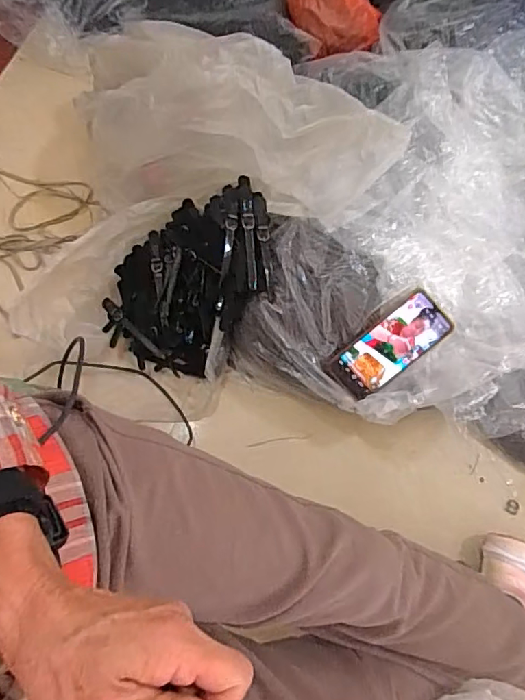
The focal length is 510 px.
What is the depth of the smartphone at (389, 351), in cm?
69.2
